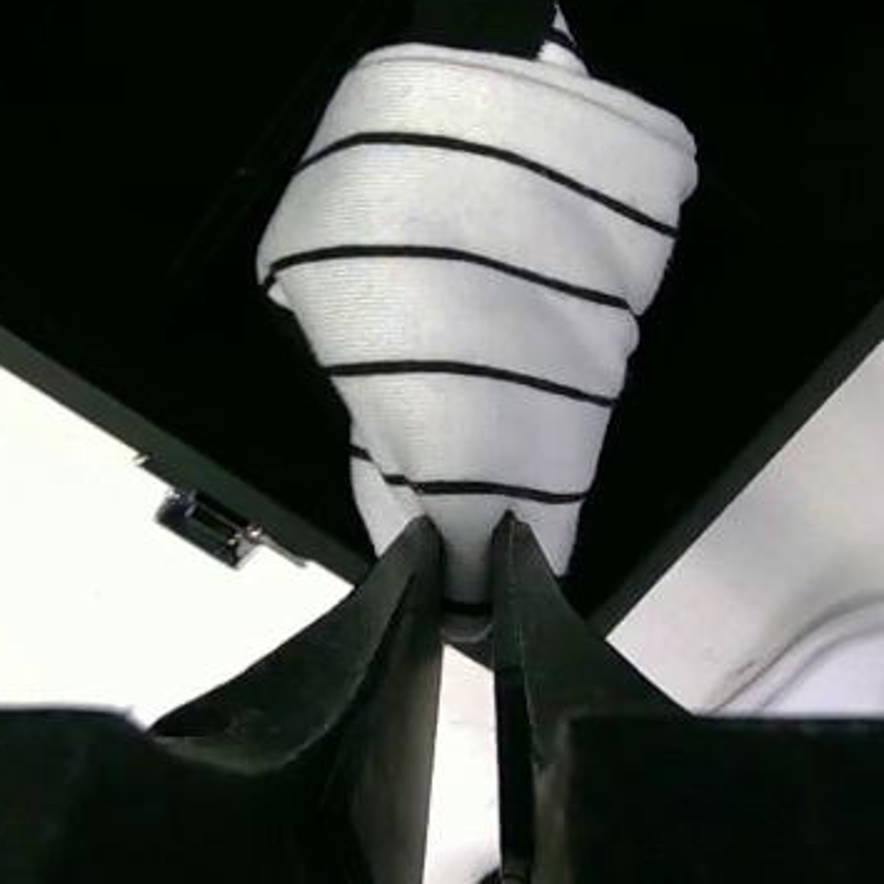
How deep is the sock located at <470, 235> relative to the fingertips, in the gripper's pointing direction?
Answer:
Roughly 2.4 centimeters.
